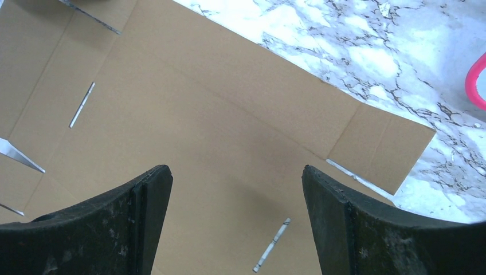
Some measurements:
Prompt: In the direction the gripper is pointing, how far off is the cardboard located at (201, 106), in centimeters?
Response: 10.3

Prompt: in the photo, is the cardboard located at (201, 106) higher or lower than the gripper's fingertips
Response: higher

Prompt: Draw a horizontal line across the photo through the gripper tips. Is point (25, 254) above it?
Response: no

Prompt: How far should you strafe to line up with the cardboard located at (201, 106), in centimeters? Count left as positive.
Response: 3.7

